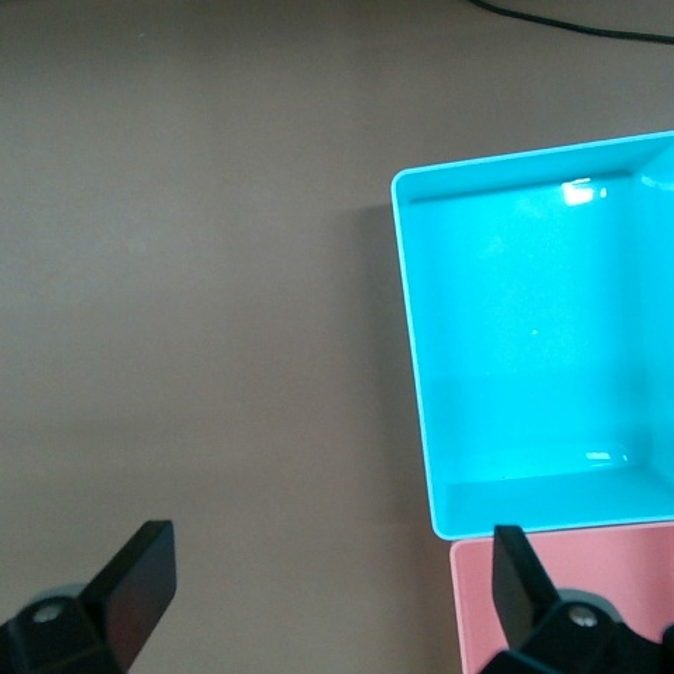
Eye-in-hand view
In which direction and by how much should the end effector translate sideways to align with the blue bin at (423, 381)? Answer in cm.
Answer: right 5.8cm
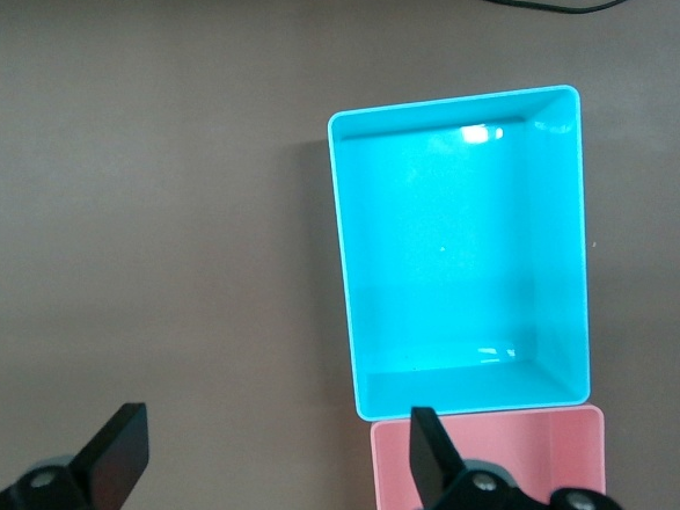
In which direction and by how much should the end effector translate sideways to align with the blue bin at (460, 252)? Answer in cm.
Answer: right 19.6cm
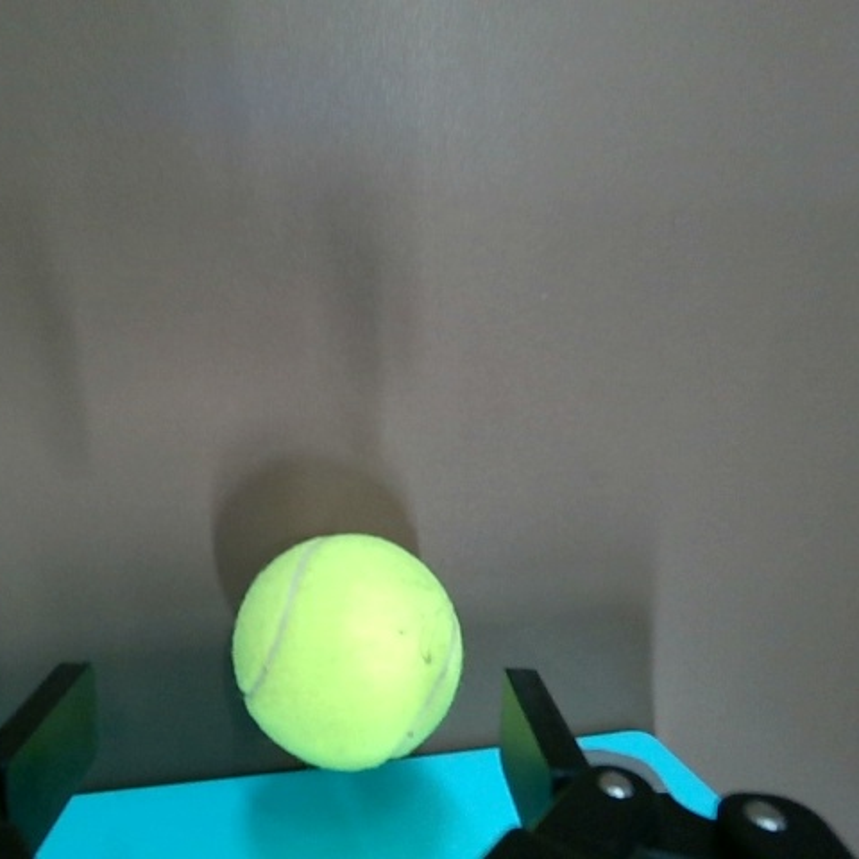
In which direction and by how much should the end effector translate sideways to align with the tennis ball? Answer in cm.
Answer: right 1.0cm
